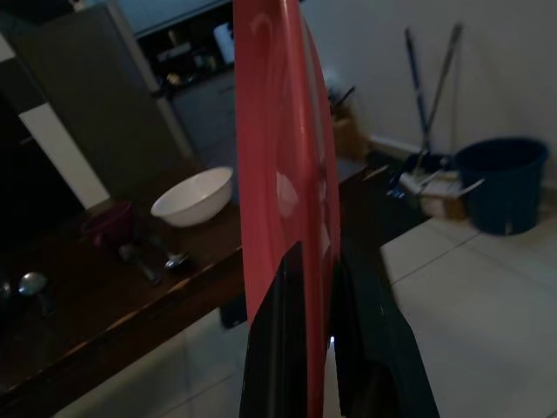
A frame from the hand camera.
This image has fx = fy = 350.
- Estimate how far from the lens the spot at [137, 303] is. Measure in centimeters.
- 45.4 cm
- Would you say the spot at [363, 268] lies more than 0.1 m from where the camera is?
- no
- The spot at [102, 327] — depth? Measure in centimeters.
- 43.8 cm
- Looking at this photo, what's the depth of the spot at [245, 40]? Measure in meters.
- 0.168 m
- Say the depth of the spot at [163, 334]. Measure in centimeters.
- 46.9 cm
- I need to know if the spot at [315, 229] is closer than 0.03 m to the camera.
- no
